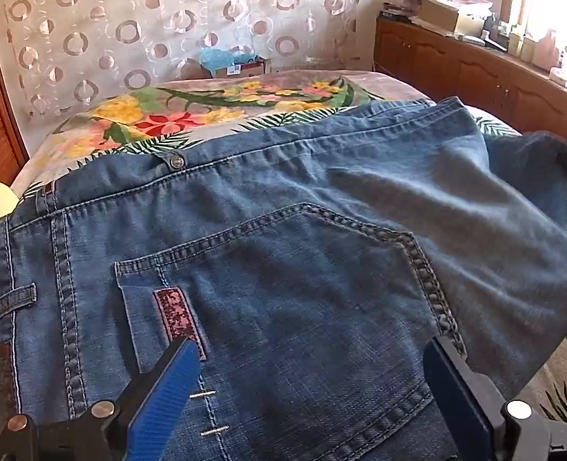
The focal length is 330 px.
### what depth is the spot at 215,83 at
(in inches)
49.3 in.

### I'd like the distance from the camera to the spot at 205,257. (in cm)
The depth is 18.5 cm.

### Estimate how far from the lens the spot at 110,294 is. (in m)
Somewhere near 0.161 m.

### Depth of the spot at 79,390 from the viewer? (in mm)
It's about 120 mm away.

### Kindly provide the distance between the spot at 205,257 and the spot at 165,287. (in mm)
About 29 mm.

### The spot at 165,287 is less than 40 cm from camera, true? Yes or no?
Yes

